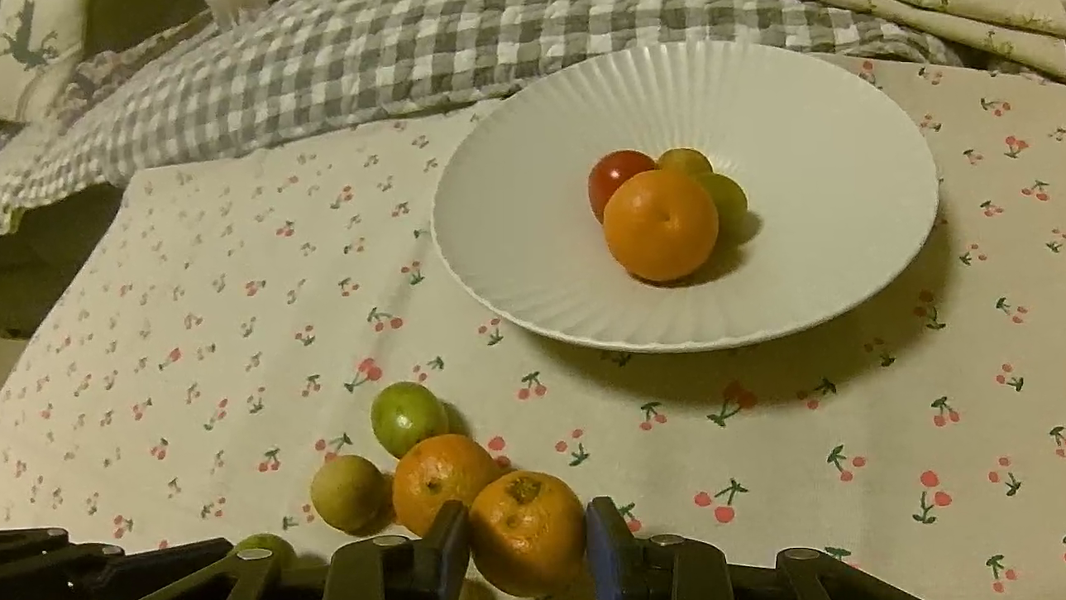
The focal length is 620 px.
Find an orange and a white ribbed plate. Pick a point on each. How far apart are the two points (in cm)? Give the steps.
Orange: pixel (526, 523), depth ~ 13.4 cm
White ribbed plate: pixel (834, 168), depth ~ 24.0 cm
Gap across the image ~ 18.2 cm
Depth gap = 24.0 - 13.4 = 10.6 cm
Total distance = sqrt(gap across the image**2 + depth gap**2) = sqrt(18.2**2 + 10.6**2) = 21.1 cm
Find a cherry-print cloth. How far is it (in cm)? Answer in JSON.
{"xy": [981, 437], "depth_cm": 16.9}
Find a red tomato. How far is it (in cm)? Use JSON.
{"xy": [613, 165], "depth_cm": 24.8}
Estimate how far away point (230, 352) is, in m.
0.308
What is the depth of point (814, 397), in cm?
19.9
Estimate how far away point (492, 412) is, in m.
0.235
